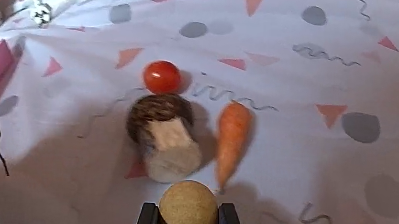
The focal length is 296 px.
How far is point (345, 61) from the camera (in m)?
0.242
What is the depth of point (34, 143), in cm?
20.3
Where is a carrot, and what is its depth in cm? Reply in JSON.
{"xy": [232, 141], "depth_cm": 17.4}
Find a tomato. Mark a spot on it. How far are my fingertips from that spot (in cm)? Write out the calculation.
Where the fingertips would meet: pixel (190, 213), depth ~ 12.9 cm
Tomato: pixel (163, 77), depth ~ 22.2 cm
Forward = object depth - fingertip depth = 22.2 - 12.9 = 9.3 cm
Right of the fingertips ~ -2.0 cm
Down from the fingertips ~ -7.9 cm
Distance = sqrt(forward**2 + right**2 + down**2) = sqrt(9.3**2 + (-2.0)**2 + (-7.9)**2) = 12.4 cm
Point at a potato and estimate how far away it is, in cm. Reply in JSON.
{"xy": [187, 215], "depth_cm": 11.1}
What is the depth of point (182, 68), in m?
0.254
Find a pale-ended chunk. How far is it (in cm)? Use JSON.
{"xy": [172, 153], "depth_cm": 15.5}
